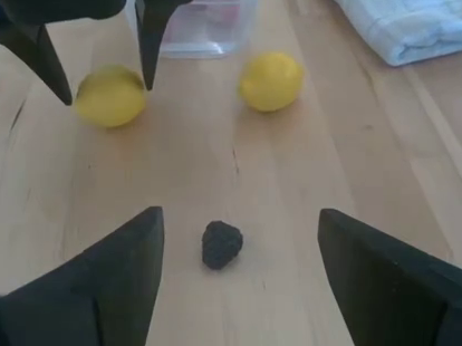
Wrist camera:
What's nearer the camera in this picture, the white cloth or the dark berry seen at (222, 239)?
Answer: the dark berry
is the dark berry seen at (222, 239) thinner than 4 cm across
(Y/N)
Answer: Y
